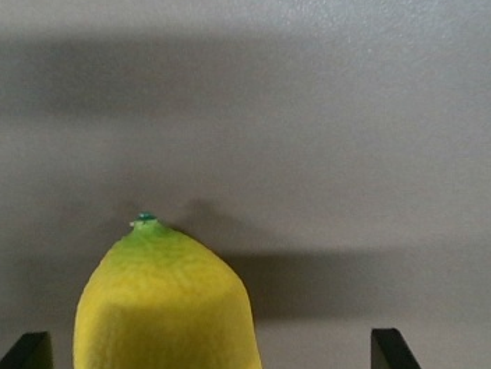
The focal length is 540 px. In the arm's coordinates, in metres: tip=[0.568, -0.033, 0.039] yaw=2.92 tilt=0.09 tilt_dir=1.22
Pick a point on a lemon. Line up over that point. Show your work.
Lemon: at (169, 355)
Spot straight below the gripper: (213, 337)
Error right in the image ≈ -0.012 m
Error up in the image ≈ 0.000 m
Image right, in the arm's axes = (cos(yaw), sin(yaw)) = (cos(2.92), sin(2.92)) = (-0.976, 0.220)
Image up, in the arm's axes = (-sin(yaw), cos(yaw)) = (-0.220, -0.976)
Move = error right × image right + error up × image up = -0.012 × (-0.976, 0.220) + 0.000 × (-0.220, -0.976) = (0.012, -0.003) m
New position = tip + move = (0.568, -0.033) + (0.012, -0.003) = (0.580, -0.036) m
Distance to move = √(0.012² + (-0.003)²) = 0.012 m
Lined up before moving (within 0.02 m)? 0.012 < 0.02, so yes
